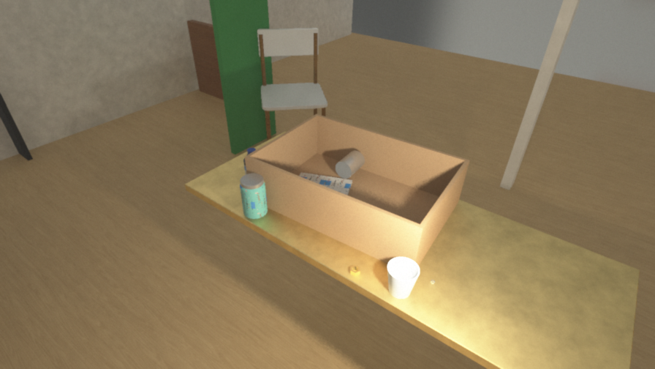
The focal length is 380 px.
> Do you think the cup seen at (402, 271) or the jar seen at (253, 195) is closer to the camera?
cup
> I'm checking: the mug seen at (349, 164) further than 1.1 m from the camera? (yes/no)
Yes
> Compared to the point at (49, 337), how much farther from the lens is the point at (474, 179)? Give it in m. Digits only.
1.05
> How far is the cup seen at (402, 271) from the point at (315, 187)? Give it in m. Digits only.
0.33
